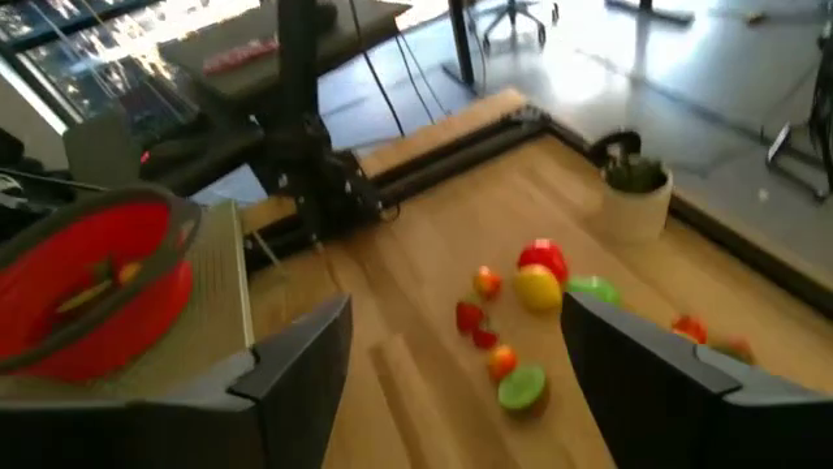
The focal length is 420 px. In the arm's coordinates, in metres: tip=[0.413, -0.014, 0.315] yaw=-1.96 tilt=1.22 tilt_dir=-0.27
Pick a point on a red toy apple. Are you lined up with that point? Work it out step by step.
Red toy apple: at (542, 253)
Spot straight below the gripper: below the picture
Gap right in the picture ≈ 0.044 m
Gap up in the picture ≈ 0.286 m
Picture right, in the arm's axes = (cos(yaw), sin(yaw)) = (cos(-1.96), sin(-1.96)) = (-0.379, -0.925)
Picture up, in the arm's axes = (-sin(yaw), cos(yaw)) = (0.925, -0.379)
Move = gap right × picture right + gap up × picture up = 0.044 × (-0.379, -0.925) + 0.286 × (0.925, -0.379) = (0.248, -0.149) m
Target = tip + move = (0.413, -0.014) + (0.248, -0.149) = (0.661, -0.163) m
Length of the move = √(0.248² + (-0.149)²) = 0.289 m
Lined up (within 0.02 m)? 0.289 ≥ 0.02, so no
